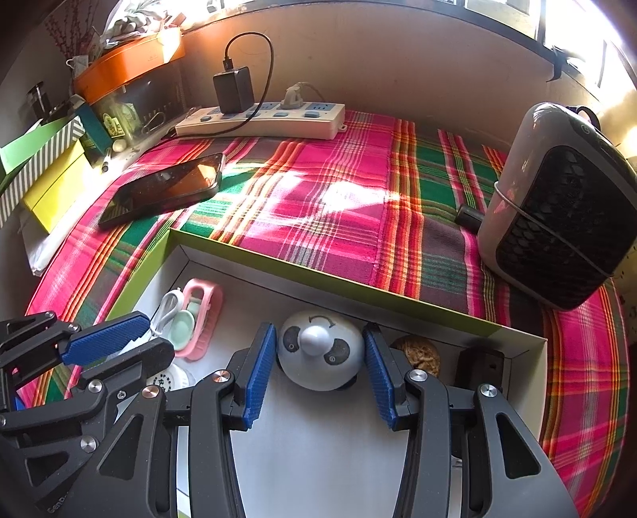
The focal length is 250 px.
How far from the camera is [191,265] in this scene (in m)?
0.162

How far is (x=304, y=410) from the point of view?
0.110m

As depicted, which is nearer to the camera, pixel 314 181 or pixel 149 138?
pixel 314 181

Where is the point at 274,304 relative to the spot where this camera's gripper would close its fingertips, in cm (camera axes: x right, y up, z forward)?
(-2.6, 1.4, 1.5)

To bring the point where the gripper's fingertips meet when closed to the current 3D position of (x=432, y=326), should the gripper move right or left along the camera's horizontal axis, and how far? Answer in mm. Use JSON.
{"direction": "right", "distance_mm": 58}

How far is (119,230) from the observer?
195 mm

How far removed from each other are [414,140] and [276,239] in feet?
0.754

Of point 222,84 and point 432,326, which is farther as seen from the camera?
point 222,84

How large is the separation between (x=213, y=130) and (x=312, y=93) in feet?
0.512

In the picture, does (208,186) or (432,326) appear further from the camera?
(208,186)

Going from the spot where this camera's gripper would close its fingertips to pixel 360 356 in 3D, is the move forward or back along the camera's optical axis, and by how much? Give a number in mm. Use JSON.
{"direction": "back", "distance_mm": 23}

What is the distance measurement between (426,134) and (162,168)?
36.4cm

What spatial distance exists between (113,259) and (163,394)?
18.8cm

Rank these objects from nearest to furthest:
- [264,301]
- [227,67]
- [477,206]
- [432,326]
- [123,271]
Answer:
1. [432,326]
2. [264,301]
3. [123,271]
4. [477,206]
5. [227,67]

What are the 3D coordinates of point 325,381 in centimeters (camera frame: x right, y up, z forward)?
(0.4, -5.1, 10.3)

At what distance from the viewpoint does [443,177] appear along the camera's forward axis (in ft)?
0.727

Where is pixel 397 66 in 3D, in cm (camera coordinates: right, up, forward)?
(12.3, 30.7, 26.7)

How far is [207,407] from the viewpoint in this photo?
0.198 ft

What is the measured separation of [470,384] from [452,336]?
0.028 m

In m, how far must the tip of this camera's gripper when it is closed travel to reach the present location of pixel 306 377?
0.029

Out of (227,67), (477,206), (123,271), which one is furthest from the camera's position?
(227,67)

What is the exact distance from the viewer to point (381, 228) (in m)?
0.178

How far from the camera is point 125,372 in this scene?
7.6 centimetres

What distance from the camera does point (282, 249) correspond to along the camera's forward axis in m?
0.169

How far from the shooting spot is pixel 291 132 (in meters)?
0.264

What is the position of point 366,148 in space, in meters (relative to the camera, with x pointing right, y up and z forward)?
(0.057, 0.136, 0.252)

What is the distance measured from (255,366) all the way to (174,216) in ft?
0.591
